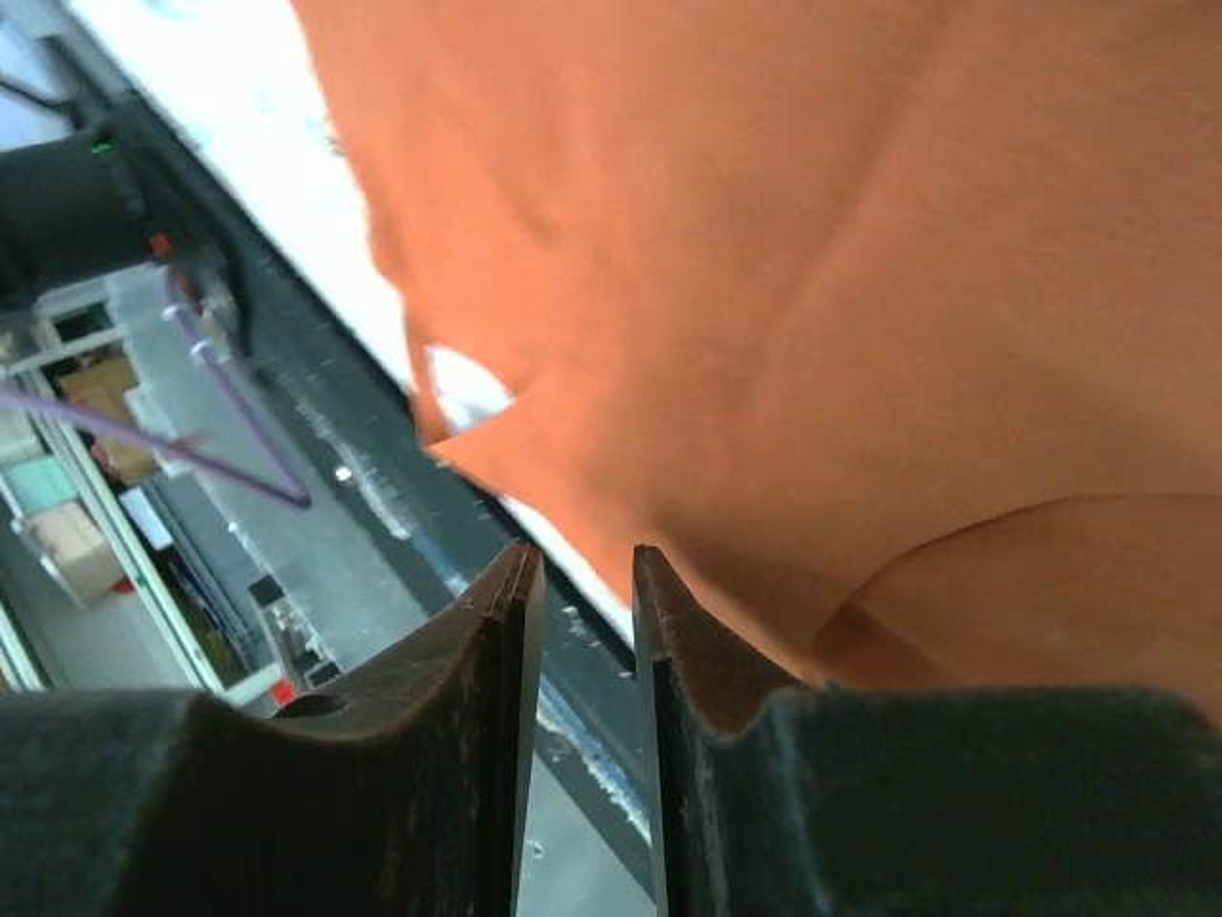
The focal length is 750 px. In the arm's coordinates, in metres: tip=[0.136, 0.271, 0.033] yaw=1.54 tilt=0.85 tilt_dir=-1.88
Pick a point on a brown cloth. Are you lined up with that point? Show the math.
Brown cloth: at (837, 287)
Spot straight below the gripper: (661, 513)
Gap right in the image ≈ 0.032 m
Gap up in the image ≈ 0.062 m
Image right, in the arm's axes = (cos(yaw), sin(yaw)) = (cos(1.54), sin(1.54)) = (0.031, 1.000)
Image up, in the arm's axes = (-sin(yaw), cos(yaw)) = (-1.000, 0.031)
Move = gap right × image right + gap up × image up = 0.032 × (0.031, 1.000) + 0.062 × (-1.000, 0.031) = (-0.061, 0.034) m
Target = tip + move = (0.136, 0.271) + (-0.061, 0.034) = (0.075, 0.305) m
Length of the move = √((-0.061)² + 0.034²) = 0.070 m
Lined up (within 0.02 m)? 0.070 ≥ 0.02, so no
